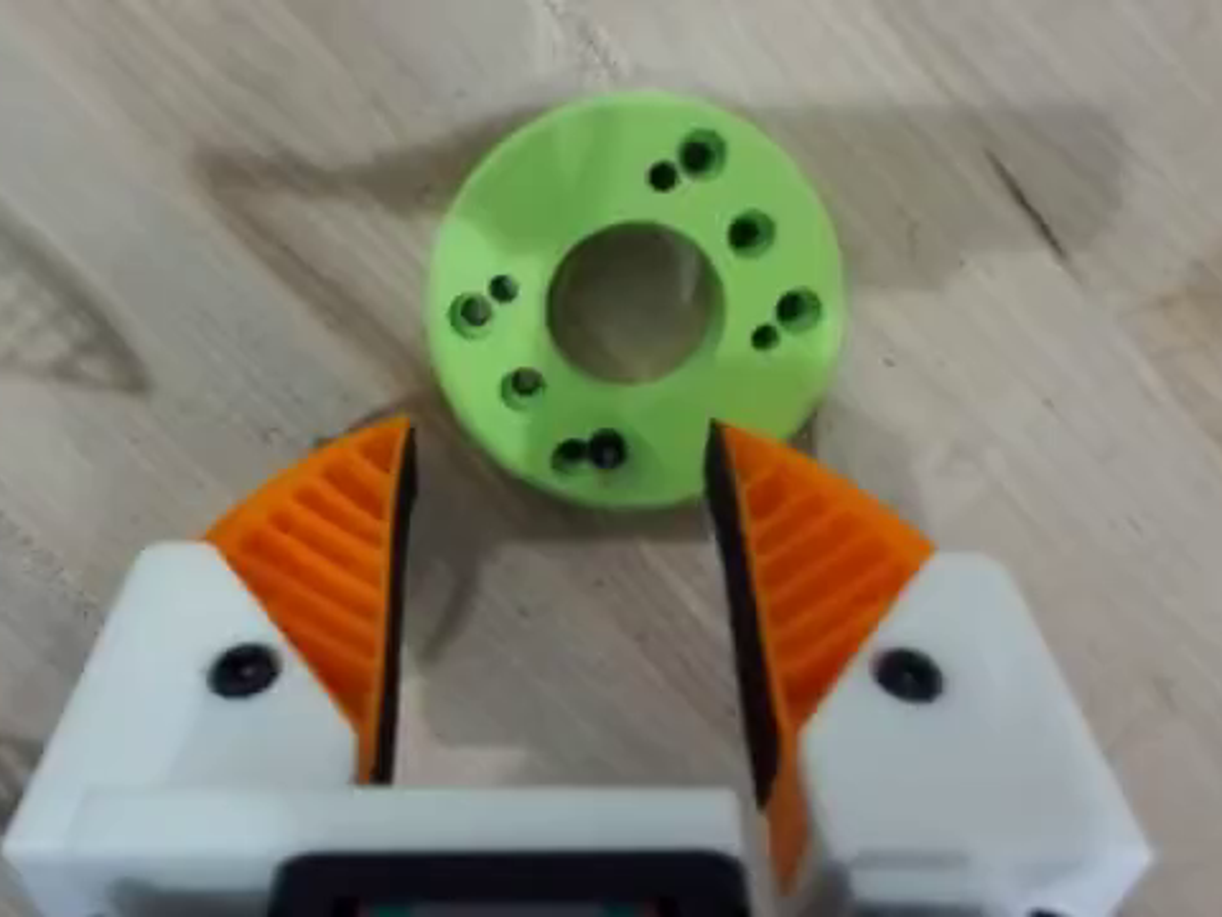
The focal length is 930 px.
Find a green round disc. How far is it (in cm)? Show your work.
Pixel: (599, 436)
Edges: (456, 408), (808, 183)
Size in pixels = sqrt((808 - 456)^2 + (408 - 183)^2) = 418 px
Physical size: about 8.8 cm
Depth = focal length * physical size / size in pixels = 930 * 8.8 / 418 = 19.6 cm
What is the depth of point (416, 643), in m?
0.232
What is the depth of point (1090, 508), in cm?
22.5
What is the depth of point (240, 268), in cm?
21.6
